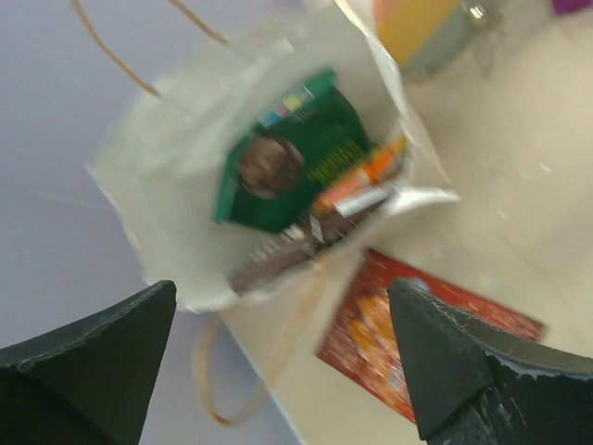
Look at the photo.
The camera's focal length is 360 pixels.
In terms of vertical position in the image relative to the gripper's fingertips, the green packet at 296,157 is further up.
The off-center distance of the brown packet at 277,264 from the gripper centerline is 1.0 cm left.
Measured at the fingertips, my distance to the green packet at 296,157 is 30.8 cm.
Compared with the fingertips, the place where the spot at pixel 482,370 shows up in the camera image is lower.
